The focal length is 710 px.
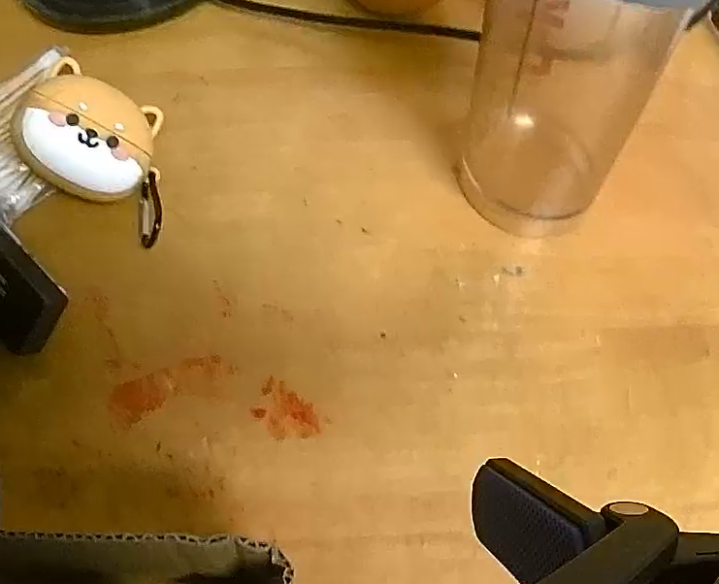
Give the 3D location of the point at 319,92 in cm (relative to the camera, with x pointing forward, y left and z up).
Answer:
(39.1, 2.0, 10.9)

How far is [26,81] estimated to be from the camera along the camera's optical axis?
35.1 centimetres

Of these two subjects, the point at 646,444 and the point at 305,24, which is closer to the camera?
the point at 646,444

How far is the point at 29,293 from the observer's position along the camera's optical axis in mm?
290

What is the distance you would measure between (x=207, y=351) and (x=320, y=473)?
0.239 ft

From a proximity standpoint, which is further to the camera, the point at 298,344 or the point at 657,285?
the point at 657,285

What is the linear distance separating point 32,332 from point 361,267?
5.92 inches

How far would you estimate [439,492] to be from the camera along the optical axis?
28.6 centimetres

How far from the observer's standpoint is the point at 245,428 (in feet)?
0.96

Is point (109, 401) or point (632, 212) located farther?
point (632, 212)

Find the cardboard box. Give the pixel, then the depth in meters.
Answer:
[246, 567], 0.210 meters

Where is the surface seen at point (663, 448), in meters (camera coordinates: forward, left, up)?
(0.301, -0.138, -0.069)

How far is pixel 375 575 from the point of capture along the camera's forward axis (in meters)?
0.27

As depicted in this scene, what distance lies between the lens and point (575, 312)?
13.09 inches

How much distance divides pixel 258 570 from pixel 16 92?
0.28 meters

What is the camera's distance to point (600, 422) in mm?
306

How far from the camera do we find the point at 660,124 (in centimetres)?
40.1

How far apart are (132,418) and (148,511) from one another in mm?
41
